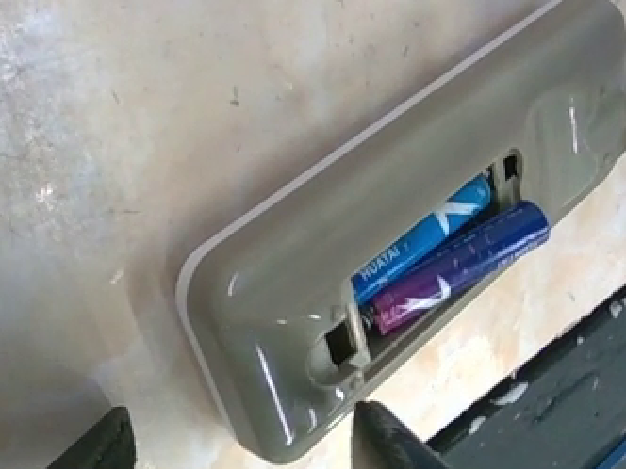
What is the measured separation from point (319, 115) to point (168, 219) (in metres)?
0.04

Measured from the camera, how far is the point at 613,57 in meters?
0.20

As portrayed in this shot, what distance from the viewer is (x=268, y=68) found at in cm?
15.4

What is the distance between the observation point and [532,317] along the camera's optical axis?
245mm

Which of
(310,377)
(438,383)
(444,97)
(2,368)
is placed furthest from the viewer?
(438,383)

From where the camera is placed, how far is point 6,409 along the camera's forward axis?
0.13 meters

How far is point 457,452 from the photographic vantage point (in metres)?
0.23

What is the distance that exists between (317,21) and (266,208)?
0.04m

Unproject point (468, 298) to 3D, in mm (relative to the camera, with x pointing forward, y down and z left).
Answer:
(185, 15, -34)

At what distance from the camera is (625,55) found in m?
0.21

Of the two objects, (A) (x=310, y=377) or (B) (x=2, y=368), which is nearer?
(B) (x=2, y=368)

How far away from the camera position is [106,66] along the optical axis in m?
0.13

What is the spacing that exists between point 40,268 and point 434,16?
103 millimetres

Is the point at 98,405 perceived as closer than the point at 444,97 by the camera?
Yes

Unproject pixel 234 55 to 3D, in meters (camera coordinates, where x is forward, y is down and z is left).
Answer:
(0.148, -0.031, 0.014)

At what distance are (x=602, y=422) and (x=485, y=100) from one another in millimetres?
165

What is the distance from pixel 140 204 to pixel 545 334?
156 mm

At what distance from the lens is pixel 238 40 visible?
148 mm

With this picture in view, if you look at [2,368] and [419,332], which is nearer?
[2,368]

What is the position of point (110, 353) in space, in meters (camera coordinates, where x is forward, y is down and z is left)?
(0.142, 0.021, 0.036)

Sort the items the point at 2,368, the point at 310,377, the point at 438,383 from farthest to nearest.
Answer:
the point at 438,383, the point at 310,377, the point at 2,368

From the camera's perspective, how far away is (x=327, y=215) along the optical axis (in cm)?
15.0
